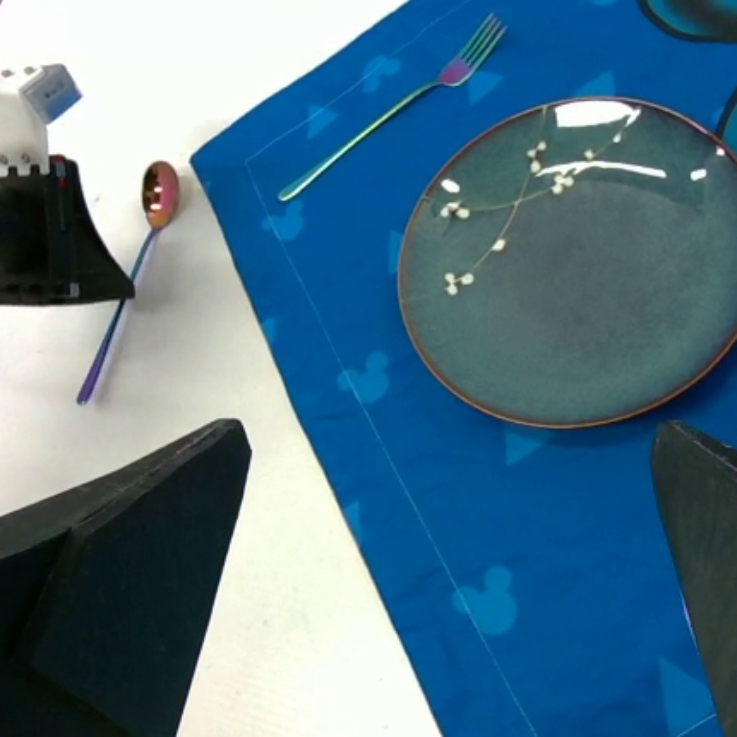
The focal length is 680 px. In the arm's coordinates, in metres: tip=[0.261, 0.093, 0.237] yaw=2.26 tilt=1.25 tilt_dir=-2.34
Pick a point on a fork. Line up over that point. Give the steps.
Fork: at (468, 60)
Spot straight below the gripper: (600, 531)
Offset right in the picture ≈ -0.068 m
Offset up in the picture ≈ 0.341 m
Picture right, in the arm's axes = (cos(yaw), sin(yaw)) = (cos(2.26), sin(2.26)) = (-0.636, 0.772)
Picture up, in the arm's axes = (-sin(yaw), cos(yaw)) = (-0.772, -0.636)
Move = offset right * picture right + offset up * picture up = -0.068 * (-0.636, 0.772) + 0.341 * (-0.772, -0.636) = (-0.220, -0.269) m
Goal = tip + move = (0.261, 0.093) + (-0.220, -0.269) = (0.041, -0.176) m
Distance to move = sqrt((-0.220)^2 + (-0.269)^2) = 0.348 m
Lined up before moving (within 0.02 m)? 0.348 >= 0.02, so no
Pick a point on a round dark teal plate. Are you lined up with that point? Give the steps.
Round dark teal plate: at (581, 269)
Spot straight below the gripper: (600, 531)
Offset right in the picture ≈ 0.002 m
Offset up in the picture ≈ 0.151 m
Picture right, in the arm's axes = (cos(yaw), sin(yaw)) = (cos(2.26), sin(2.26)) = (-0.636, 0.772)
Picture up, in the arm's axes = (-sin(yaw), cos(yaw)) = (-0.772, -0.636)
Move = offset right * picture right + offset up * picture up = 0.002 * (-0.636, 0.772) + 0.151 * (-0.772, -0.636) = (-0.118, -0.094) m
Goal = tip + move = (0.261, 0.093) + (-0.118, -0.094) = (0.143, -0.001) m
Distance to move = sqrt((-0.118)^2 + (-0.094)^2) = 0.151 m
Lined up (within 0.02 m)? 0.151 >= 0.02, so no
